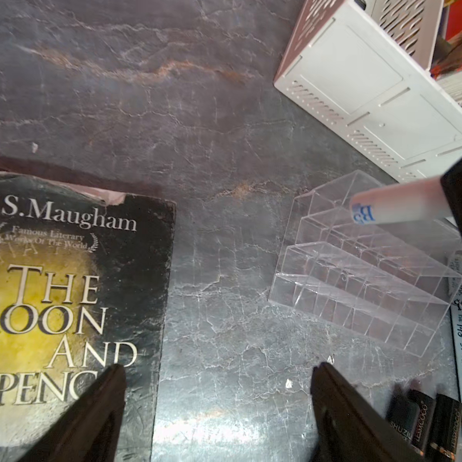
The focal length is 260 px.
Shifting the white lipstick @ (400, 204) which way, left or right in the camera view, would widen the horizontal gap between it and the maugham book @ (12, 300)?
=> right
With the picture turned half a revolution, where would the gripper lie relative to the maugham book @ (12, 300), left or right?
=> left
If this photo were printed on thin paper and viewed from the front, which side would the white lipstick @ (400, 204) be on, left or right?
=> right
Splitting the image down the middle and listing items per half, on which half's list, left or right, does the organizer @ (352, 295) appear?
=> right
If the robot turned its wrist camera as little as possible so that the organizer @ (352, 295) ended up dead centre, would it turn left or right?
=> right
